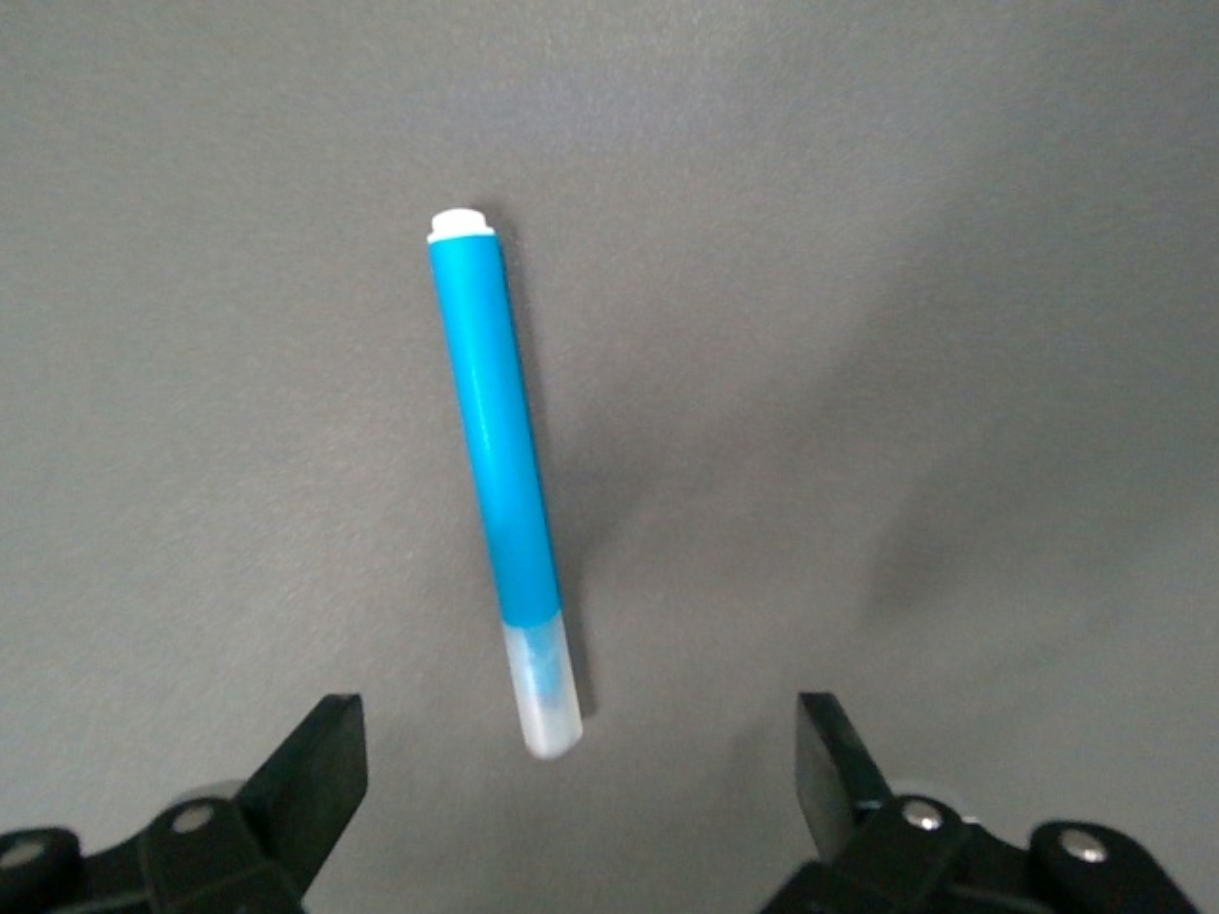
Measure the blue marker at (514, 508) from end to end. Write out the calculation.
Actual size ≈ 13.6 cm
Opposite edges: (457, 211), (562, 753)
Apparent size = √((562 - 457)² + (753 - 211)²) = 552 px
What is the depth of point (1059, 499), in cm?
18.5
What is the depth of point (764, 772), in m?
0.201
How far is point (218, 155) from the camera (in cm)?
17.2
